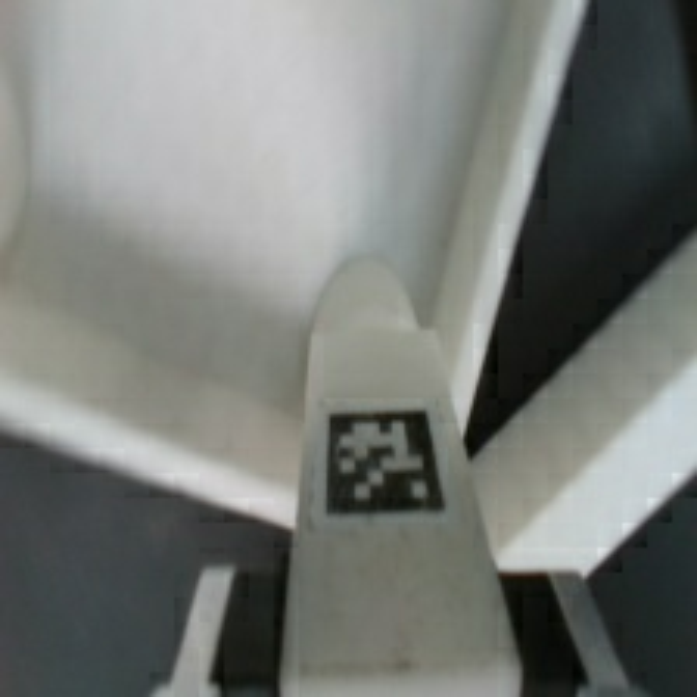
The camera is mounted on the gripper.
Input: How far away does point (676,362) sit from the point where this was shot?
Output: About 14.1 centimeters.
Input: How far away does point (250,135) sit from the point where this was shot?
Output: About 13.8 centimeters.
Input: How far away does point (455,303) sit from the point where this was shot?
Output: About 14.9 centimeters.
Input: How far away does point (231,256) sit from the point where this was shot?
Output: About 14.5 centimeters.
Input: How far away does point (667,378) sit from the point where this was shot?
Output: About 14.0 centimeters.
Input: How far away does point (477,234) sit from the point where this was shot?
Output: About 14.5 centimeters.
